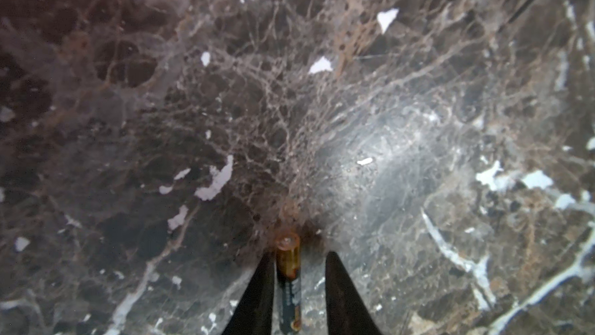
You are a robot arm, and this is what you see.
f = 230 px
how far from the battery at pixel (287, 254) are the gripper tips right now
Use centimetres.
My estimate: 0.6 cm.
